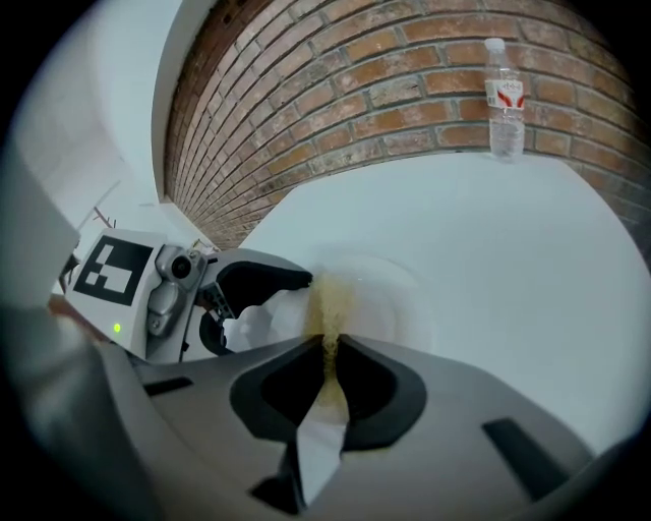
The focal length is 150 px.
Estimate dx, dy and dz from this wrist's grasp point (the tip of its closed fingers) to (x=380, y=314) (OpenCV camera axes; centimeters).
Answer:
(5.2, -0.4, 2.3)

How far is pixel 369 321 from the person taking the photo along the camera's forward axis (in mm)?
137

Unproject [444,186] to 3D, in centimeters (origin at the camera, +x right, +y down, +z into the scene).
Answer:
(18.2, -11.9, 19.8)

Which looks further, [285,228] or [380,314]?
[285,228]

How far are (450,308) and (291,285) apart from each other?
0.152 metres

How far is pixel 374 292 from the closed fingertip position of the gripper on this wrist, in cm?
6.8

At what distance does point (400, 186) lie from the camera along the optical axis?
0.815ft

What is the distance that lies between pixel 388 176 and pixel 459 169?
14.4 centimetres

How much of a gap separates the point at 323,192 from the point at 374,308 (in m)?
0.332

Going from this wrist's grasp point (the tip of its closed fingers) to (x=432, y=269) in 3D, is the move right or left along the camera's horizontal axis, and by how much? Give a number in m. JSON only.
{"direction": "right", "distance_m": 0.106}

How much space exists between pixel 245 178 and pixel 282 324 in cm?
72.9

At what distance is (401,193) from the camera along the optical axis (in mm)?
233

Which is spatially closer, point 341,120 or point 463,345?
point 463,345

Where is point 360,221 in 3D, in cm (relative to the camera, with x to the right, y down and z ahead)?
(4.7, -6.1, 23.1)

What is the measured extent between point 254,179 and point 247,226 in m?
0.482

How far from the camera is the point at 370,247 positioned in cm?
18.6

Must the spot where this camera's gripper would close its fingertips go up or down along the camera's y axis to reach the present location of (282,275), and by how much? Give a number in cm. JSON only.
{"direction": "up", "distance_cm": 3.8}

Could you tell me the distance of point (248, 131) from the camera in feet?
1.347

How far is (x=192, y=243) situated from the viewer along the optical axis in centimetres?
182.2

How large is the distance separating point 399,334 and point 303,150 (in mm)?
524

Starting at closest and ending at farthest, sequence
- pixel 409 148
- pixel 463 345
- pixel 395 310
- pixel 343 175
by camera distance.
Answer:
pixel 463 345, pixel 395 310, pixel 409 148, pixel 343 175

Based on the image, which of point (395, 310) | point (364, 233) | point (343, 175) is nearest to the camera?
point (395, 310)

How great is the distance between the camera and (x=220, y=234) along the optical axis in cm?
143.5

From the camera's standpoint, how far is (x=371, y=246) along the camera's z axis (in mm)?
186

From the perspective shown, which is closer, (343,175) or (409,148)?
(409,148)

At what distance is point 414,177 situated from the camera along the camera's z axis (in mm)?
250

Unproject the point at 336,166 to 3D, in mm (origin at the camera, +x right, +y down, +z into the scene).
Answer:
(18, -287, 422)
